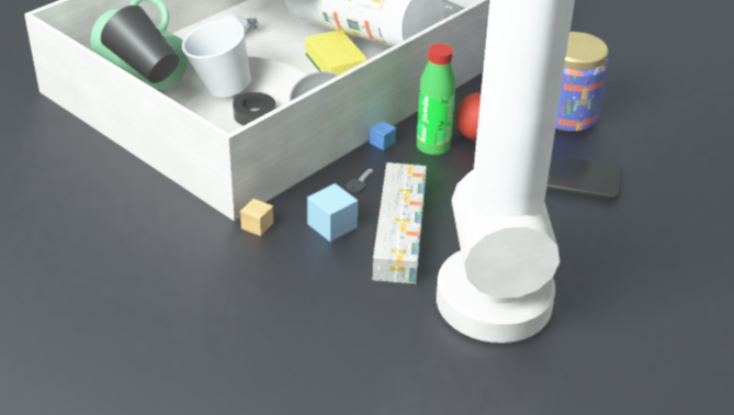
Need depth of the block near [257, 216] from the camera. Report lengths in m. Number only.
1.26
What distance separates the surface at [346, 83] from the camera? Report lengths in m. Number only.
1.34
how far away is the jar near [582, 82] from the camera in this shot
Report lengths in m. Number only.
1.41
